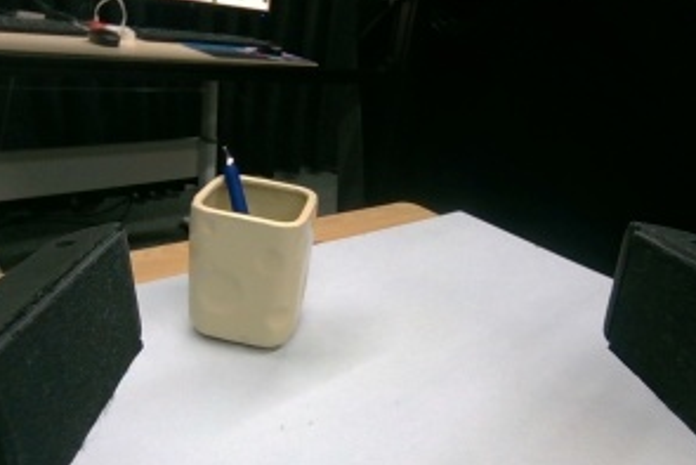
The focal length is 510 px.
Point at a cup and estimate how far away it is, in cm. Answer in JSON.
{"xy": [248, 249], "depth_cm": 34.7}
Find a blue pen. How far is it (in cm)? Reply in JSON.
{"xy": [232, 178], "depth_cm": 39.2}
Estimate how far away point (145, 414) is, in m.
0.317
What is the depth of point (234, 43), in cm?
162.6
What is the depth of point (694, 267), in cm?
6.9
